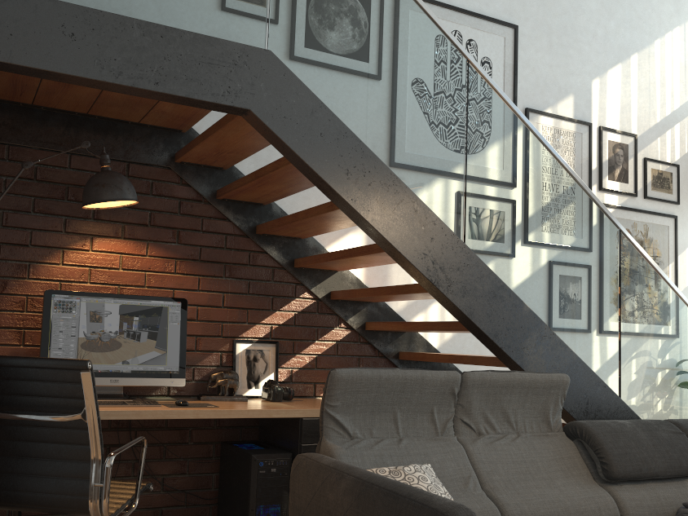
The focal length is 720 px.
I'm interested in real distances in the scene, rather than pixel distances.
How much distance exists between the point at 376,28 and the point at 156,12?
3.31 feet

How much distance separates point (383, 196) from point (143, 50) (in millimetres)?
1162

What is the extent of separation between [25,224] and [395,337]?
2.27m

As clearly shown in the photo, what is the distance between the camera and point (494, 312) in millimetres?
3441

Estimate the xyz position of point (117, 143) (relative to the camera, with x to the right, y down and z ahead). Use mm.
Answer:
(-1207, -609, 3827)

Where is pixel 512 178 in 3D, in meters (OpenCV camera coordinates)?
(0.83, -0.39, 3.62)

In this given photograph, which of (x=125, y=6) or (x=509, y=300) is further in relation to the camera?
(x=509, y=300)

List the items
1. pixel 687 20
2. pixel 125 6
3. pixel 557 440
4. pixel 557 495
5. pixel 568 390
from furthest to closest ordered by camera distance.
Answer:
pixel 687 20 > pixel 568 390 > pixel 557 440 > pixel 557 495 > pixel 125 6

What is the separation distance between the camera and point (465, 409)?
3.17 m

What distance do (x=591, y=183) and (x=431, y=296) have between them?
239 cm

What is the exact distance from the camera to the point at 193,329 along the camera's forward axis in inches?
156

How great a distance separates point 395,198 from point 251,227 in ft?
3.97

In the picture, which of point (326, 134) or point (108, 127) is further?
point (108, 127)

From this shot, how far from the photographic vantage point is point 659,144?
5.96 meters

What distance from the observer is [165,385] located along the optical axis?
3659 mm

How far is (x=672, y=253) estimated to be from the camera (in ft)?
19.4

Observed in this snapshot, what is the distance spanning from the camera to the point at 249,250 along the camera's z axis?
13.7 ft

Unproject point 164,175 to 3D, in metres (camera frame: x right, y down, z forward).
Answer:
(-0.99, -0.45, 3.95)

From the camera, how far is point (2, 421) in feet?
8.38

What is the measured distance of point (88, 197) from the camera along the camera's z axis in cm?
338

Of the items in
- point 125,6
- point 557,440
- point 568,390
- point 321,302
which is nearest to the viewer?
point 125,6

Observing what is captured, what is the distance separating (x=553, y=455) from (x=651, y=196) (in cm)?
329
